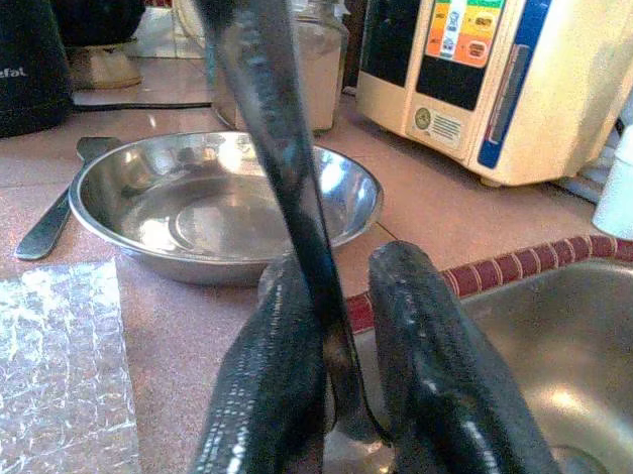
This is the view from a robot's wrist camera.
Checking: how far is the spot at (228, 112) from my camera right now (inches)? 16 inches.
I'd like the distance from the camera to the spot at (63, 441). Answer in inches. 5 inches.
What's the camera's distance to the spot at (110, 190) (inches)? 10 inches.
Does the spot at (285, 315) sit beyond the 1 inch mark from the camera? Yes.
